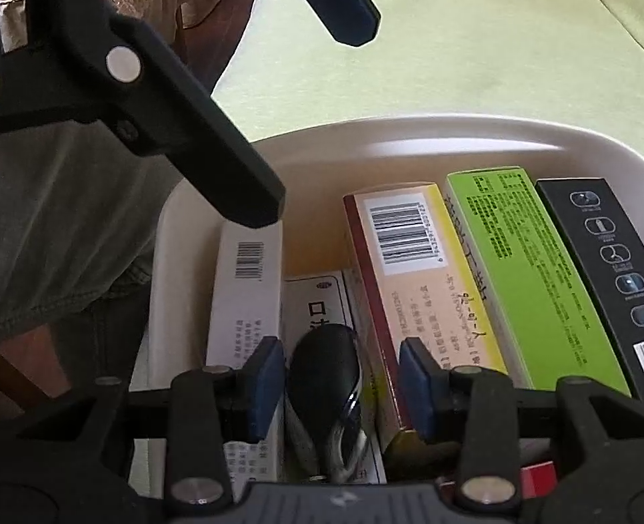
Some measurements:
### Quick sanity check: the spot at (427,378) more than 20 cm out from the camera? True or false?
false

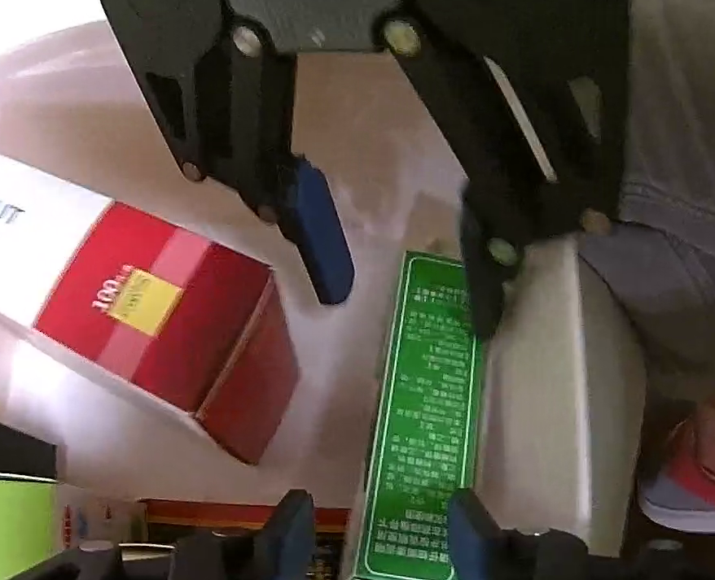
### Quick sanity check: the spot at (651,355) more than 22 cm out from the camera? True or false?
true

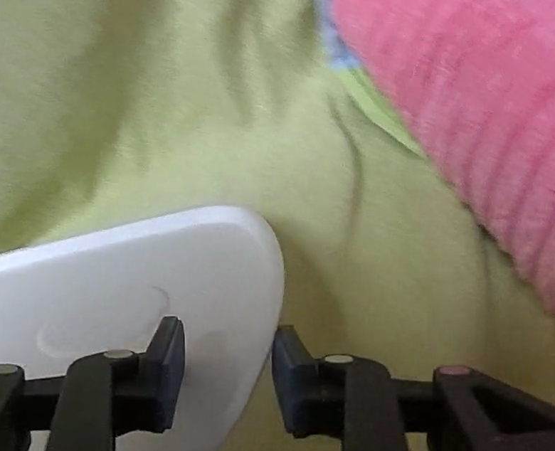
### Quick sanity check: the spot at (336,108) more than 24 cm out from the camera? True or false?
true

